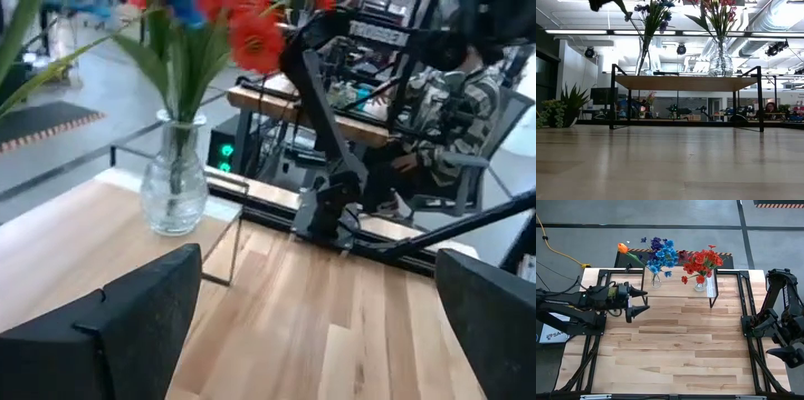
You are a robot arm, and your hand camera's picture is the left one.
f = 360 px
**Question:** Which of these is closer to the viewer: the red-flower vase at pixel column 174, row 182 or the seated person at pixel column 457, row 105?
**Answer:** The red-flower vase

**Question:** The spot at column 494, row 116: how much farther than the spot at column 371, row 22? Round it.
**Answer:** 94 cm

**Question:** What's the range from the camera to the spot at column 532, row 31? Round it.
**Answer:** 42 cm

**Question:** What's the distance from my viewpoint to the spot at column 451, row 175? Round it.
**Answer:** 164 cm

**Question:** depth of the spot at column 155, row 24
Round it.
**Answer:** 28 cm

